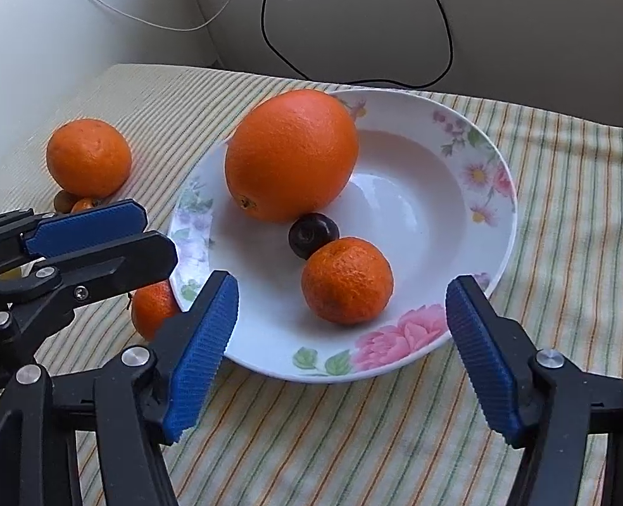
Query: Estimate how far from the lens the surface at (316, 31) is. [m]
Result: Around 0.493 m.
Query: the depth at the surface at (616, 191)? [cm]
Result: About 17.7 cm from the camera.
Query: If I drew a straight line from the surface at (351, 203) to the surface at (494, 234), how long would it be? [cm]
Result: About 8.7 cm, straight-line.
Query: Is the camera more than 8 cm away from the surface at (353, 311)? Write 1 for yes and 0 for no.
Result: 1
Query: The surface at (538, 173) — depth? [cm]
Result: Its depth is about 20.3 cm.
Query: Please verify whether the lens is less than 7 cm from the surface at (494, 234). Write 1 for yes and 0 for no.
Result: 0
